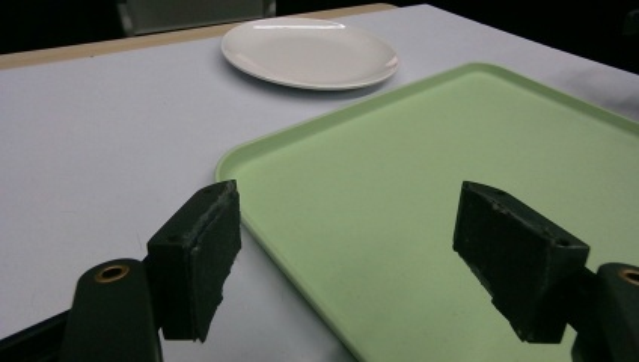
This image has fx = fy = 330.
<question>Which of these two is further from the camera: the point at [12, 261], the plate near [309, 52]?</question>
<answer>plate near [309, 52]</answer>
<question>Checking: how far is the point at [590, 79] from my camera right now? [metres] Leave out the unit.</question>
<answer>0.454</answer>
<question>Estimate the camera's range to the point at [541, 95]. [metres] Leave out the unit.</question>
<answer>0.379</answer>
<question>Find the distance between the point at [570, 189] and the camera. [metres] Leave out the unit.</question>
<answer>0.268</answer>
